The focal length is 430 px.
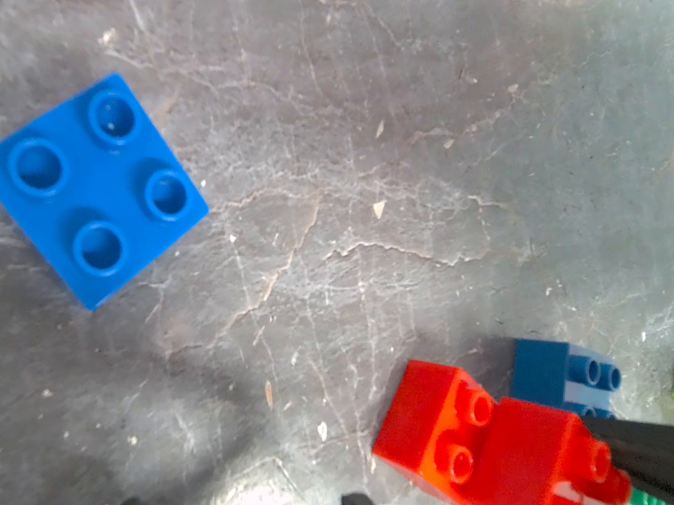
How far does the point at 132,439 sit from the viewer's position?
3.53 inches

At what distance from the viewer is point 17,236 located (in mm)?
78

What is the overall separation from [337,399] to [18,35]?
0.392ft

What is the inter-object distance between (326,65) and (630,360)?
0.211m

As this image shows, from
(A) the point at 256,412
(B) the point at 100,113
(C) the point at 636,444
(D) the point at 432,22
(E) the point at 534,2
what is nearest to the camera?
(B) the point at 100,113

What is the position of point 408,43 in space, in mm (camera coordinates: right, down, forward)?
(22, -67, 161)

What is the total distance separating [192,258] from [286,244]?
0.029 metres

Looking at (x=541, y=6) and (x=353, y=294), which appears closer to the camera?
(x=353, y=294)

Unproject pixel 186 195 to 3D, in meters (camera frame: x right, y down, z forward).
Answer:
(-0.029, -0.011, 0.080)

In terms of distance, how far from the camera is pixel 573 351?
0.177 metres

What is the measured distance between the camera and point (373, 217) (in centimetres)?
14.4

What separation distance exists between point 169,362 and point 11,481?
4.0 centimetres

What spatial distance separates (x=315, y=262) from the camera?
128mm

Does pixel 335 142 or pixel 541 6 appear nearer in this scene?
pixel 335 142

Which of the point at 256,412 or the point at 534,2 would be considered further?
the point at 534,2

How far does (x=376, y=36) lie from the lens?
0.151 m

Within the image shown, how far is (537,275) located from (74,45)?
187 mm

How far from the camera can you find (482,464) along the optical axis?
0.133 metres

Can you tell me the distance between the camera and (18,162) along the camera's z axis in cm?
6.3

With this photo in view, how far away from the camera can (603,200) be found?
241 mm

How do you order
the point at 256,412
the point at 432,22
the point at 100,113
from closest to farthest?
1. the point at 100,113
2. the point at 256,412
3. the point at 432,22

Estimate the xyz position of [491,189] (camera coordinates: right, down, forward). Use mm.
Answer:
(56, -22, 185)

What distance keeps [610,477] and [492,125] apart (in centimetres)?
11.8
